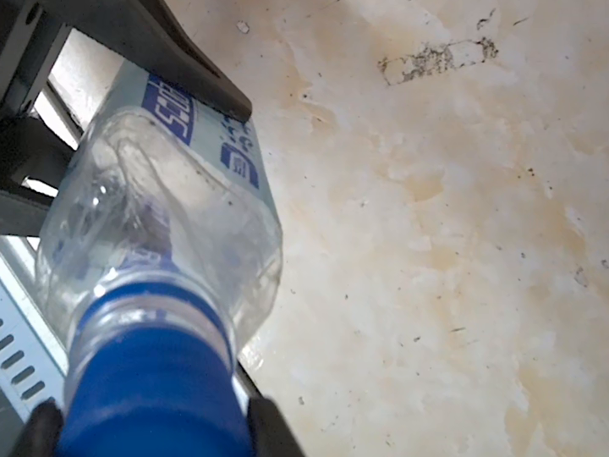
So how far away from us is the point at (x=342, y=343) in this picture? 35.1 centimeters.
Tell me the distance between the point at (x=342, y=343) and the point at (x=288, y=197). 8.3 centimeters.
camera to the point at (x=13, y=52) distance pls 15.5 centimeters.
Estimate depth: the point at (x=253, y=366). 35.2 centimeters.
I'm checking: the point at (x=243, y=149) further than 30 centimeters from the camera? No.
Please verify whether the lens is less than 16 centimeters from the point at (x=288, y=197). No.
